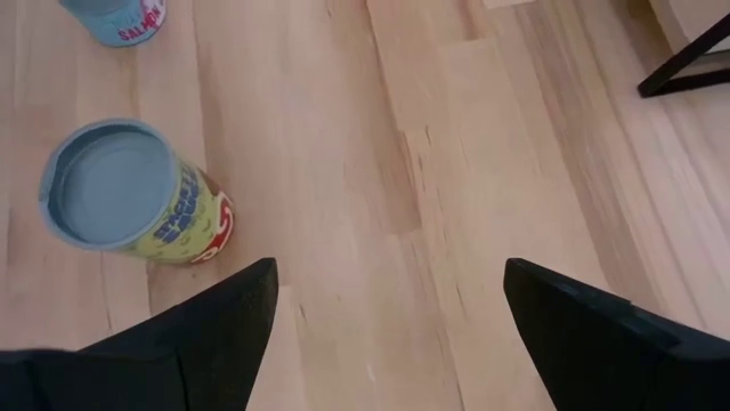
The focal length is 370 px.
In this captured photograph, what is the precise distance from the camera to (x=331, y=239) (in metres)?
0.248

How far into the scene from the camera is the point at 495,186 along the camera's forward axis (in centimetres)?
25.7

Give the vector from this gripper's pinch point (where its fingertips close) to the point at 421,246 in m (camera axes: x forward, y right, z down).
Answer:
(0.137, 0.028, 0.007)

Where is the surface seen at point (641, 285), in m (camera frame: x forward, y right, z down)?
(0.240, 0.183, 0.051)

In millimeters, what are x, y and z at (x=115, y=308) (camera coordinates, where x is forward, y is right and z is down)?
(236, -160, 65)

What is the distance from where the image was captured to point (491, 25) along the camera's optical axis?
0.291 metres

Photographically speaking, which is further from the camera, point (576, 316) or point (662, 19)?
point (662, 19)

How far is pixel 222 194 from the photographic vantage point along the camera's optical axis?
0.785ft

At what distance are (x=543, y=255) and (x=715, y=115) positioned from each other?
0.571 ft

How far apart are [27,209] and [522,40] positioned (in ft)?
1.256

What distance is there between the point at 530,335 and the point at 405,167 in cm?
17.9

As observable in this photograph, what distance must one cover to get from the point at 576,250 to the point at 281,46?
262mm

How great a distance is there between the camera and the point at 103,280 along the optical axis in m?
0.241

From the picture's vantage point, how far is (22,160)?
0.262m

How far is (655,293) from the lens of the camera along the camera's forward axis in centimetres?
23.9

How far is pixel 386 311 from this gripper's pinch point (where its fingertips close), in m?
0.135

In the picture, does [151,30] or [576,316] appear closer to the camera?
[576,316]

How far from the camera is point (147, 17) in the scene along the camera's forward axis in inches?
10.92

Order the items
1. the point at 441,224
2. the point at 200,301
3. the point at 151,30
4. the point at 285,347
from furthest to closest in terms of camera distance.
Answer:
the point at 151,30
the point at 441,224
the point at 285,347
the point at 200,301

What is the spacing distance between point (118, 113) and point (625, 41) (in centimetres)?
39.4

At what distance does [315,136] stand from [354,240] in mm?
81

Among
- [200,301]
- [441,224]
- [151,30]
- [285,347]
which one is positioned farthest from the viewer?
[151,30]

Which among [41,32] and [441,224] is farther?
[41,32]

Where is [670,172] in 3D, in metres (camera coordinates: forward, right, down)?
(0.260, 0.219, -0.025)

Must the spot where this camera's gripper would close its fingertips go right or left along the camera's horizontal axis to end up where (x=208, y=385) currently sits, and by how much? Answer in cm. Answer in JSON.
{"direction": "left", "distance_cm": 3.9}

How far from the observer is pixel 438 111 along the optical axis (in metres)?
0.272

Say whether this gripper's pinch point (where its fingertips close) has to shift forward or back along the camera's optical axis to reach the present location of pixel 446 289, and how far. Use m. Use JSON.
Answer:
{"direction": "forward", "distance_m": 0.130}
